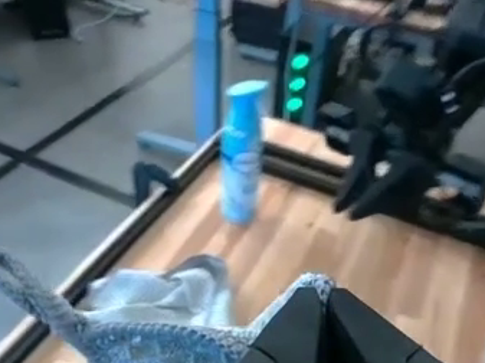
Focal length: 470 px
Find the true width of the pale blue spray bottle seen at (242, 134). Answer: 6.0 cm.
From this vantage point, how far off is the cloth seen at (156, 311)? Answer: 61.8 cm.
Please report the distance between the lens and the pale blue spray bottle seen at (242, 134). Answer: 66.9 cm.
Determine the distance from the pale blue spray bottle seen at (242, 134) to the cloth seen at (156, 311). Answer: 27.3 cm.
